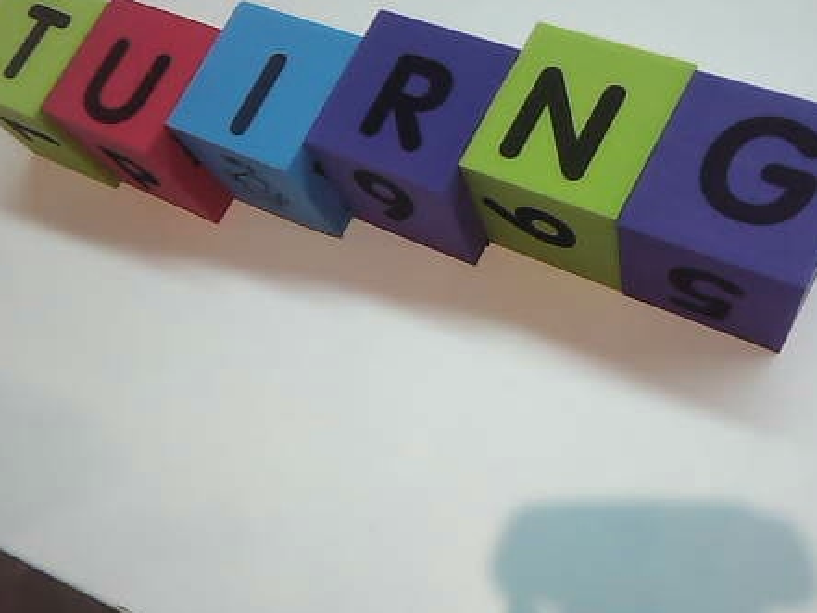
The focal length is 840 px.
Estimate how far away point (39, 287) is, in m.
0.34
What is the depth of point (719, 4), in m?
0.29
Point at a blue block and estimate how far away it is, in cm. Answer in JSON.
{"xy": [247, 110], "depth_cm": 26.9}
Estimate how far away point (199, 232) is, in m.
0.32
